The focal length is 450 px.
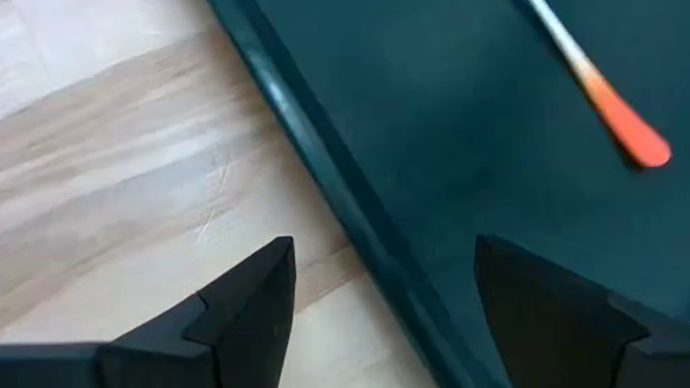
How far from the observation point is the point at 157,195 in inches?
5.76

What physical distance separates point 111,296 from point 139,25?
9.5 cm

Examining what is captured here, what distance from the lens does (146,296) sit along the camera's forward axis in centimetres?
13.8

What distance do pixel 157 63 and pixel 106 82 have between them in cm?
1.8

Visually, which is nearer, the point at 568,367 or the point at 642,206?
the point at 568,367

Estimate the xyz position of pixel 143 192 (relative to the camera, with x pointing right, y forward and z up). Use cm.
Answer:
(-6.5, 14.6, 0.1)

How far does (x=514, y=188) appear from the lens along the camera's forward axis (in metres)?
0.181

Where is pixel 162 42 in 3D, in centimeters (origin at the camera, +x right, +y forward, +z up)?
(-6.6, 16.0, 5.5)

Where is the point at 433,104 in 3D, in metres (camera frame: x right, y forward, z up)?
(0.036, 0.182, 0.036)

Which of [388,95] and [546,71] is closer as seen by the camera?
[388,95]

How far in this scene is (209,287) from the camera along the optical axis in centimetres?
7.8

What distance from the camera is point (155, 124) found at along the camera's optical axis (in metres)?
0.152

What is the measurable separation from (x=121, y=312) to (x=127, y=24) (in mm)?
100

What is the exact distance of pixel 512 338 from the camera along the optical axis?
0.089 meters

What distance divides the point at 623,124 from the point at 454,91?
3.28 inches

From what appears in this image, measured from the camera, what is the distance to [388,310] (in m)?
0.155

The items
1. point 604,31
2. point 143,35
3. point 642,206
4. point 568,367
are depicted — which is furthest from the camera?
point 604,31

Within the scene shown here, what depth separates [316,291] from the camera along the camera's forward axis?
5.94 inches

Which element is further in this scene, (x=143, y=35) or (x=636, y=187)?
(x=636, y=187)

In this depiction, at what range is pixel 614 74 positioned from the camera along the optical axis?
0.211 meters

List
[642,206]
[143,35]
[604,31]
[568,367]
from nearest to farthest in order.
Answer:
1. [568,367]
2. [143,35]
3. [642,206]
4. [604,31]

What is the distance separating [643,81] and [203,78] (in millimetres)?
204

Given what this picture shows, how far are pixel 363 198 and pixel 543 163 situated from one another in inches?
3.23
